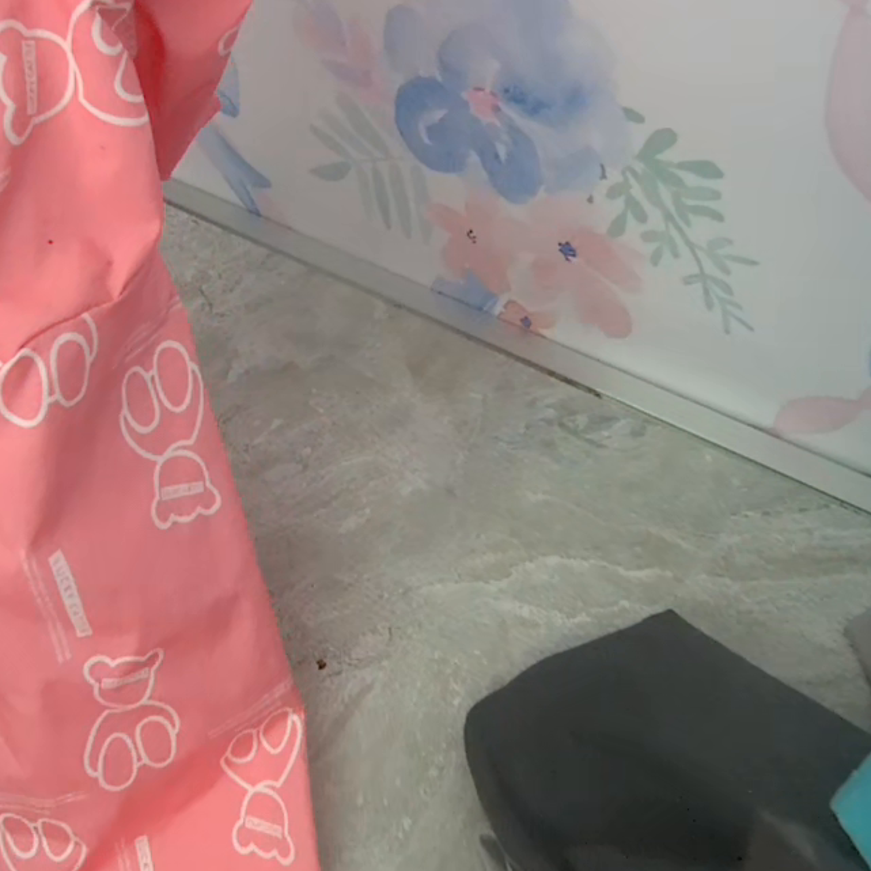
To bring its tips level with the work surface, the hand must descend 34.1 centimeters.
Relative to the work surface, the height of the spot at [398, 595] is 0.0 centimeters.
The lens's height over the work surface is 44.4 centimeters.
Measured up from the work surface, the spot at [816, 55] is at 20.6 centimeters.
